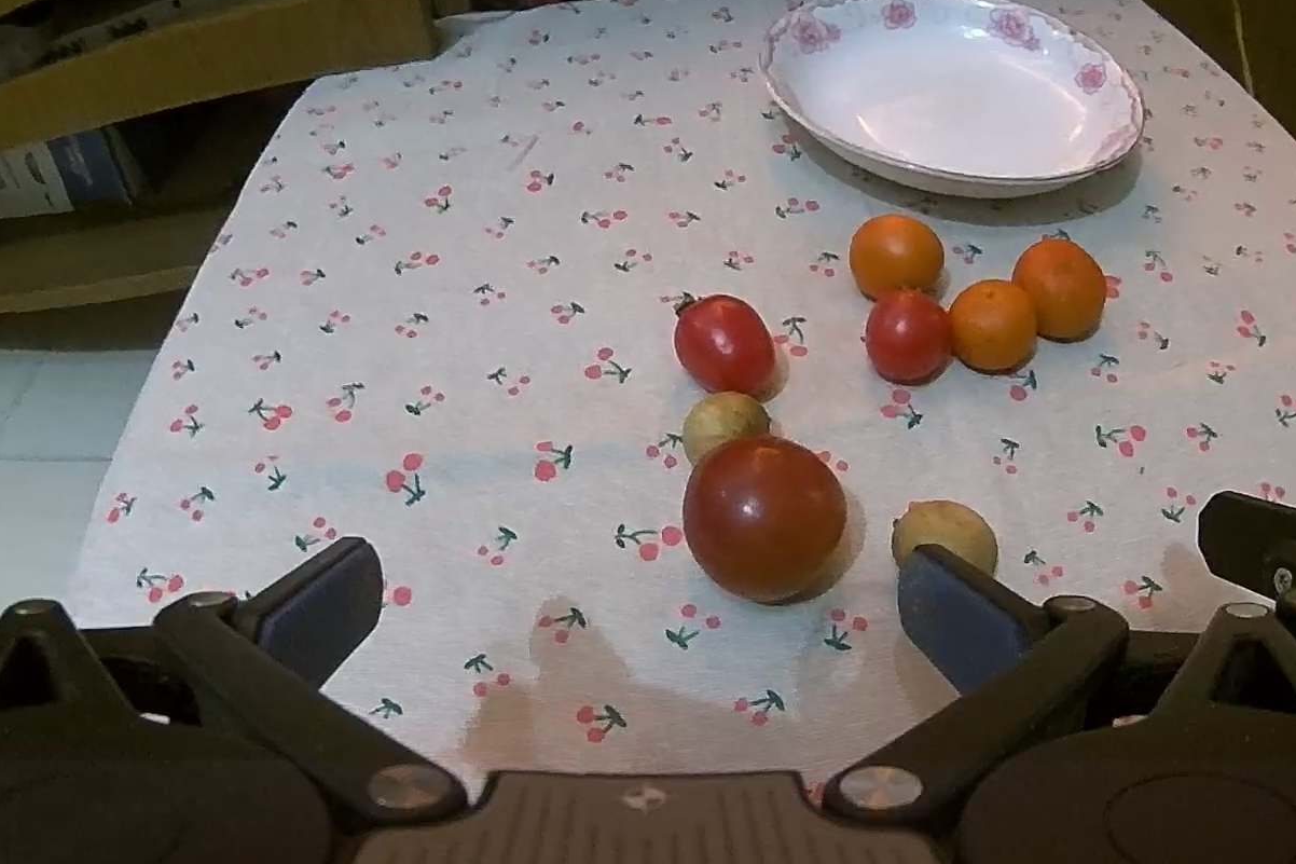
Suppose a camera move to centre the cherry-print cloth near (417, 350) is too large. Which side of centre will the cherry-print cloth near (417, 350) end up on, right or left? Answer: right
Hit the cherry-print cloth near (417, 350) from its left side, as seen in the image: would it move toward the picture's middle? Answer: yes
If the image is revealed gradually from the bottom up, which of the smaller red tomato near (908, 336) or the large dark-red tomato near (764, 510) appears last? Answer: the smaller red tomato
